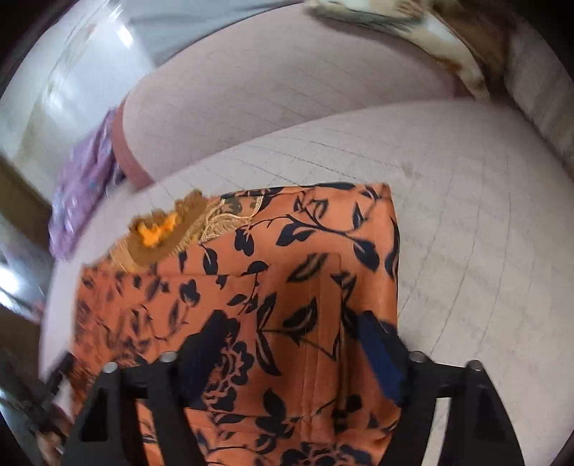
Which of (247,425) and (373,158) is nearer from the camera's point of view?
(247,425)

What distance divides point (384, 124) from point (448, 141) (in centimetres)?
9.5

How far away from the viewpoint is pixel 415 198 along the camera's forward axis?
0.596 ft

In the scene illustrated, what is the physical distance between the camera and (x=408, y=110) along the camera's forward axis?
258 millimetres

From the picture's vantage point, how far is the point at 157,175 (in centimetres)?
38.9

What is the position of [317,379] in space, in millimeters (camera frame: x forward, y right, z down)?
(114, 17, 80)

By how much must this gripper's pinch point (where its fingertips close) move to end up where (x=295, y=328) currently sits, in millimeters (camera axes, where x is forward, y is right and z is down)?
(5, 3, 16)

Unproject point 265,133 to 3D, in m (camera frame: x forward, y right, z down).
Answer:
(0.343, -0.041, -0.200)

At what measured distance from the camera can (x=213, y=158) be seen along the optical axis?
344mm

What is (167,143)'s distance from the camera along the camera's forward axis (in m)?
0.345

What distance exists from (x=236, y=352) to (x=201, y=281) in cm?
7.7

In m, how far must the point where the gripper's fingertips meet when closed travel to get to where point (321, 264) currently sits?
0.042

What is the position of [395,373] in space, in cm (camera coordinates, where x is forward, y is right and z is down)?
(6.6, 4.0, 4.8)

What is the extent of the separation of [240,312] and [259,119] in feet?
1.043

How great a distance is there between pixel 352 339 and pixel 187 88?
1.437 ft

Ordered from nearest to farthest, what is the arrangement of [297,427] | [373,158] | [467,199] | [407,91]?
[297,427] → [467,199] → [373,158] → [407,91]

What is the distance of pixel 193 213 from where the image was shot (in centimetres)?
24.3

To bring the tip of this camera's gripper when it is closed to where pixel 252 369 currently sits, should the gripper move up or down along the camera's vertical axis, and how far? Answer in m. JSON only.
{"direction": "down", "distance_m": 0.045}

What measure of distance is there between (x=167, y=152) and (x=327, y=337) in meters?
0.429

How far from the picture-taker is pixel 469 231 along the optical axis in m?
0.147

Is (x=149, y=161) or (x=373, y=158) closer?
(x=373, y=158)

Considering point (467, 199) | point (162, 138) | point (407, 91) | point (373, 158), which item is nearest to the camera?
point (467, 199)

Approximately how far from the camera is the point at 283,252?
174mm

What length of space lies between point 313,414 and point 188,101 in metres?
0.452

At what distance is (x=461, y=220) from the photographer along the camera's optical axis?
0.154 meters

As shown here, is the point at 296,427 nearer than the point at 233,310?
Yes

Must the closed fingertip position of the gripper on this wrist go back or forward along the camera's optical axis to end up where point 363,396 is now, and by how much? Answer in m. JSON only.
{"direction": "back", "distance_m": 0.022}
